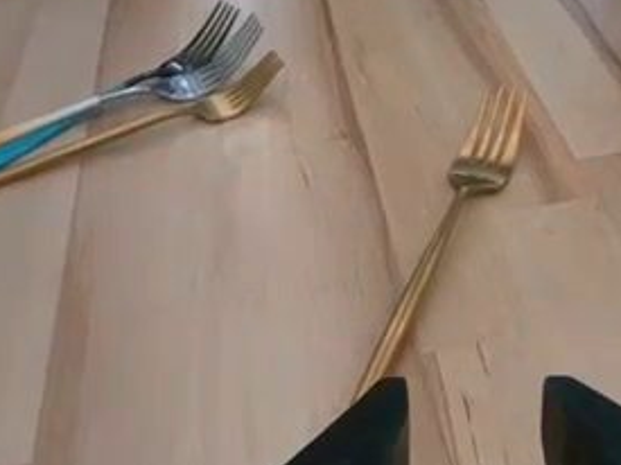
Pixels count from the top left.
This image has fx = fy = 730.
camera range to the gold fork located at (484,170): 0.32 m
closer to viewer the surface at (513,299) vs the surface at (111,132): the surface at (513,299)
spatial distance the gold fork located at (484,170) to the surface at (260,416): 0.15 m
the surface at (260,416) range from camera: 0.26 m
distance from camera to the surface at (301,423): 0.25 m
the surface at (138,192) vs the surface at (382,296) farther: the surface at (138,192)
